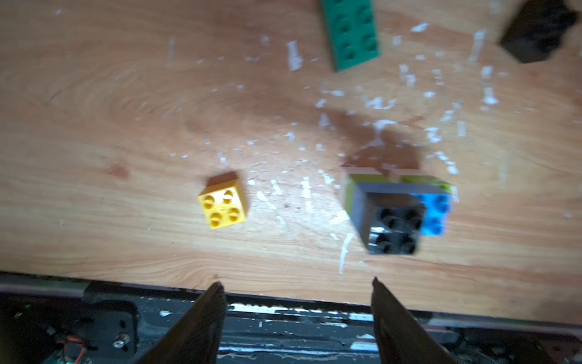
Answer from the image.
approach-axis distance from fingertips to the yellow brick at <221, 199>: 3.2 inches
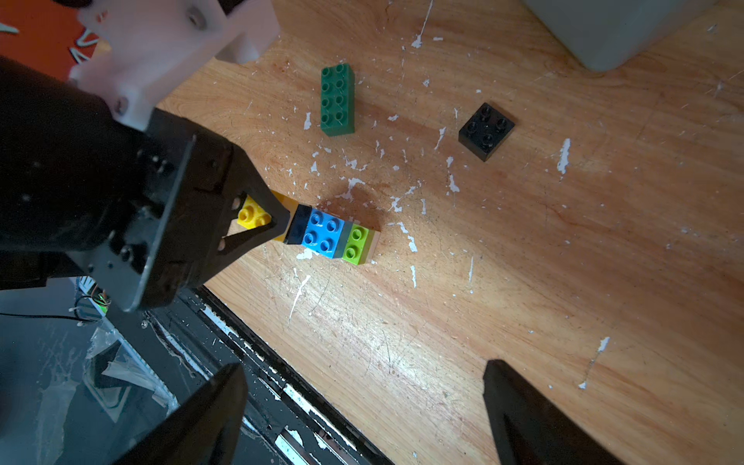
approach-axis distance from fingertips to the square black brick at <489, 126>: 6.8 inches
